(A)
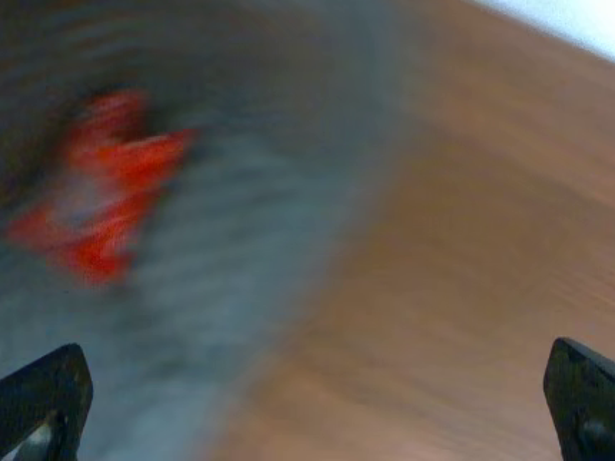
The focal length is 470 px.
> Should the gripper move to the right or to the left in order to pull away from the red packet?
Right.
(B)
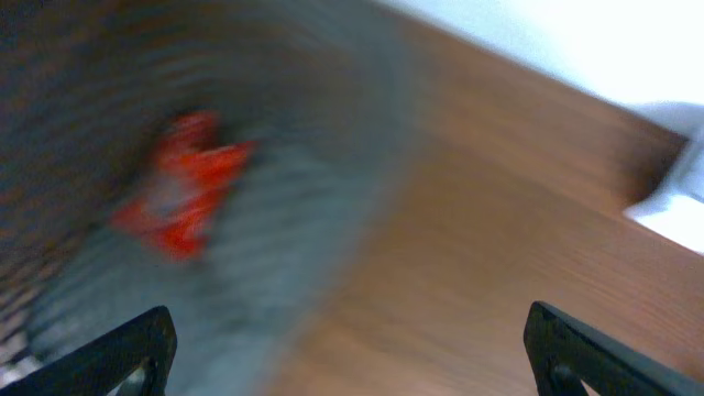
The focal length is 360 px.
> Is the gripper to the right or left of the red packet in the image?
Right.
